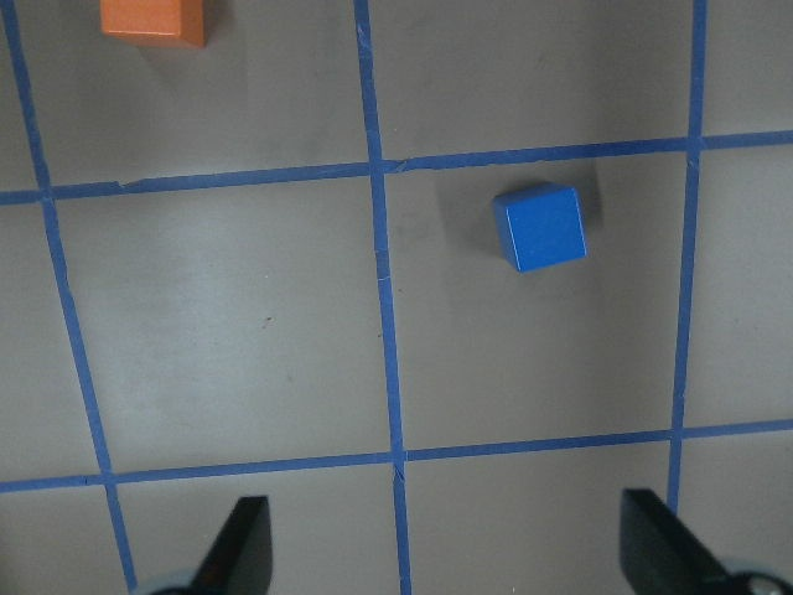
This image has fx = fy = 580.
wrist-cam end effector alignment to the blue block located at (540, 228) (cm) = 8.3 right; 7.8 up
